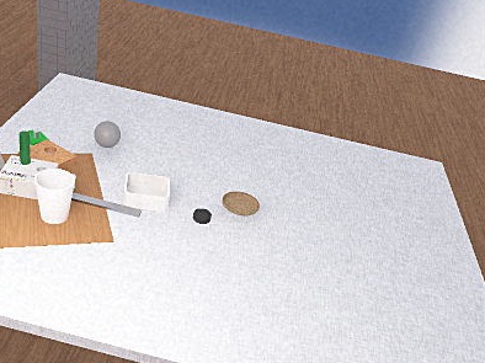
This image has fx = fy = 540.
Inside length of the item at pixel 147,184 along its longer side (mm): 90
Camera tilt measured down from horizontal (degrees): 32
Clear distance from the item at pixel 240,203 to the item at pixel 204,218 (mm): 46
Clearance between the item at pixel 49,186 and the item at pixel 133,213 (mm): 36
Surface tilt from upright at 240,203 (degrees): 89
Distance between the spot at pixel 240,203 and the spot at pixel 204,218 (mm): 124
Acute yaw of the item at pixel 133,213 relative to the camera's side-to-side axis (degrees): 7
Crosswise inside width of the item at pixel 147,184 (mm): 76
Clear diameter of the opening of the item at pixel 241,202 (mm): 83
